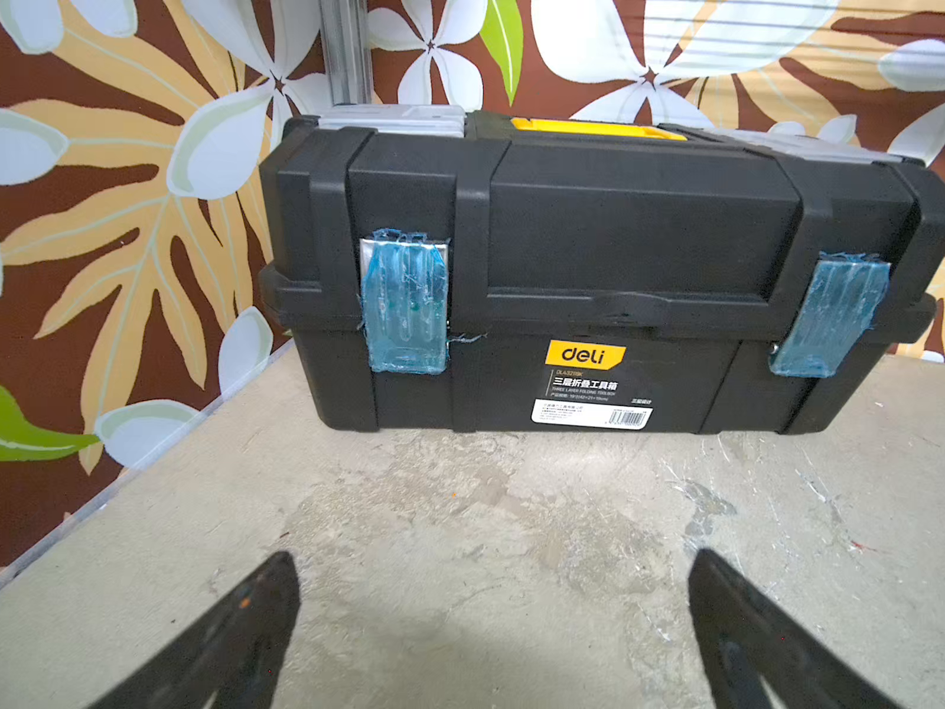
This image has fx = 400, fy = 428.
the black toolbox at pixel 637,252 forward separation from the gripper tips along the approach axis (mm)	156
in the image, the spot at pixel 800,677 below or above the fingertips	below
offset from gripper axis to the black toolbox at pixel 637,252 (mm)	right 77; up 33
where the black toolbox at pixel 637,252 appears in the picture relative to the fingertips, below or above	above
